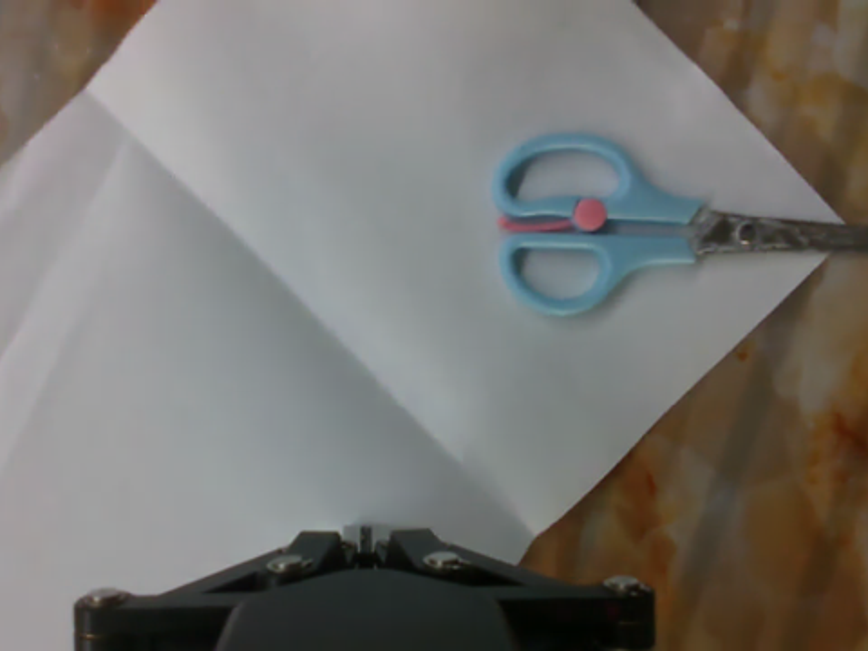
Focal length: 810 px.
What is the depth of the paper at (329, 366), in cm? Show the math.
Actual size ≈ 20.9 cm
Endpoints: (75, 102), (515, 559)
Size in pixels = √((515 − 75)² + (559 − 102)²) = 634 px
Depth = focal length × actual size ÷ size in pixels = 810 × 20.9 ÷ 634 = 26.7 cm
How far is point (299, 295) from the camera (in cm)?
26.9
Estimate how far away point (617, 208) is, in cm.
26.2
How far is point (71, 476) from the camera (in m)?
0.27
